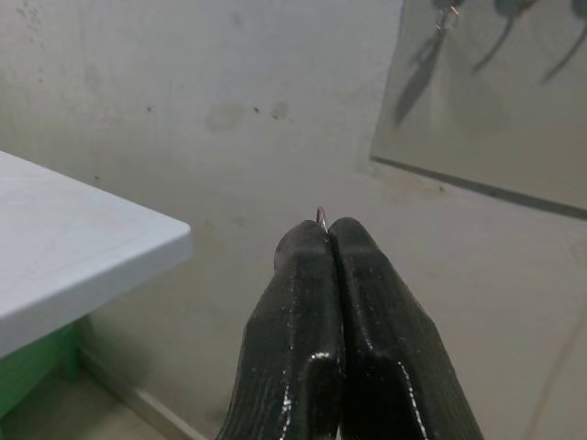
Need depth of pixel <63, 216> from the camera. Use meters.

0.485

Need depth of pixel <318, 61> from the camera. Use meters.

0.449

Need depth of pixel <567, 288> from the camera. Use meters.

0.375

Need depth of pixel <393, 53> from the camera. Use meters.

0.400

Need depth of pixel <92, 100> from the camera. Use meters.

0.751

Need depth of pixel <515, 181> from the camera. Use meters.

0.372

